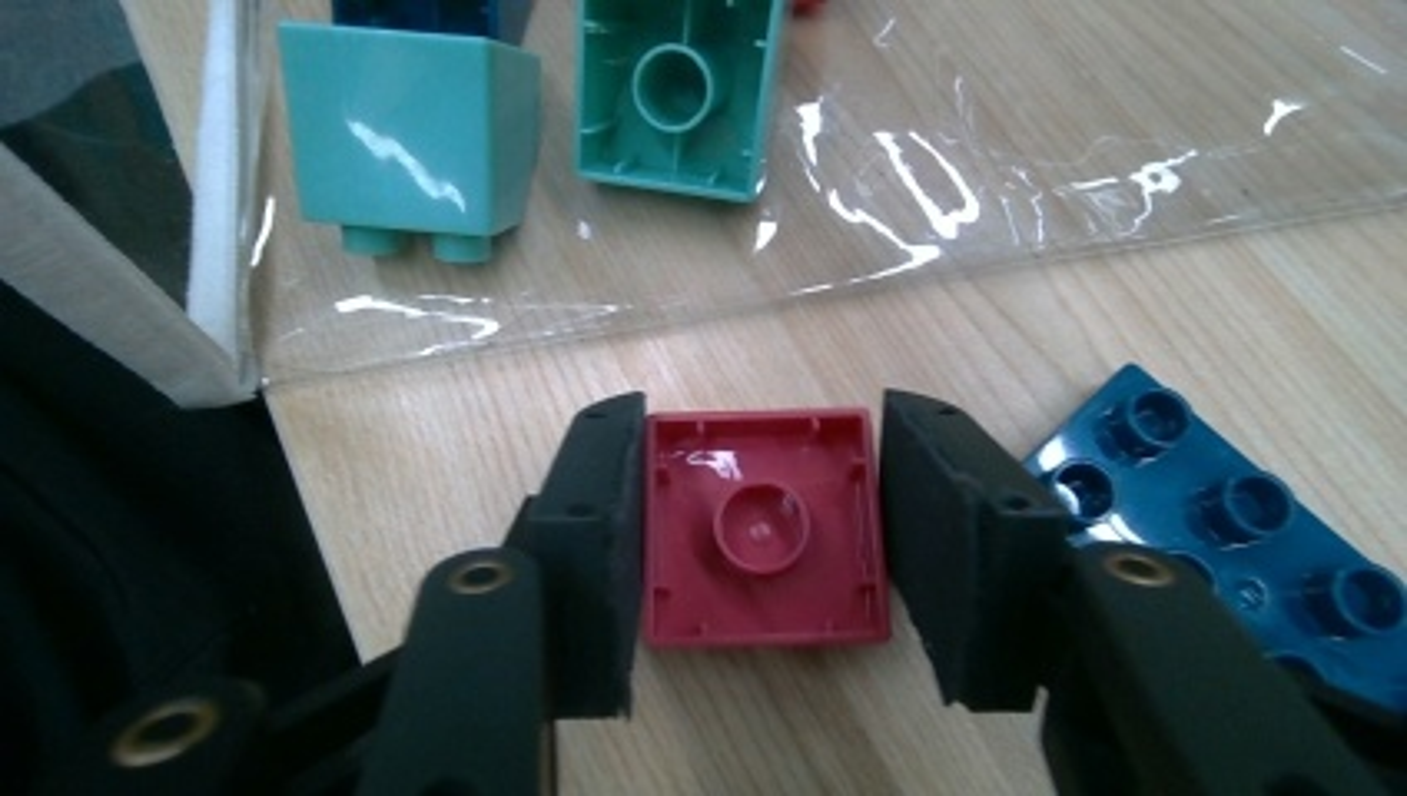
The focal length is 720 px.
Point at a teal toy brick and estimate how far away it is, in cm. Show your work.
Pixel: (413, 104)
Edge pixels: (288, 135), (536, 154)
Span in the image = √((536 − 288)² + (154 − 135)²) = 249 px
True span ≈ 3.9 cm
Distance = focal length × true span / span in the image = 720 × 3.9 / 249 = 11.3 cm
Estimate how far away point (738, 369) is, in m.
0.119
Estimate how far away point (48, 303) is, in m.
0.091
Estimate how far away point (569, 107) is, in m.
0.138
